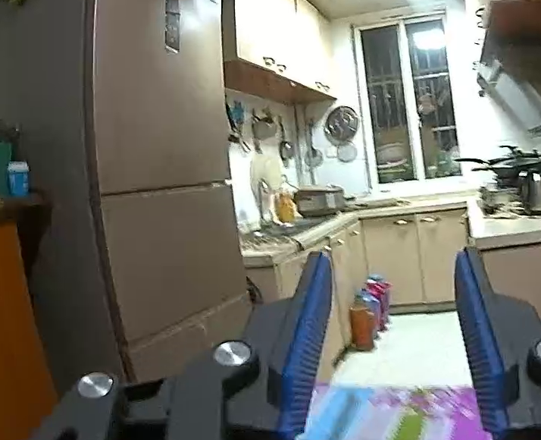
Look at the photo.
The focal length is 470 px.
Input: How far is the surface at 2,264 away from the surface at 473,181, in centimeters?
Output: roughly 324.6 centimeters
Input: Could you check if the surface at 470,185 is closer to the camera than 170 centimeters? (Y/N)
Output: N
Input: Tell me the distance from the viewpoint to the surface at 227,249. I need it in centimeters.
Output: roughly 145.1 centimeters
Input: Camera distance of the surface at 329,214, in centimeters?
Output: roughly 320.6 centimeters
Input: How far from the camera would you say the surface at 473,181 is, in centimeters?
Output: roughly 333.7 centimeters
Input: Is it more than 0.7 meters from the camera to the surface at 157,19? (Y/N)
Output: Y
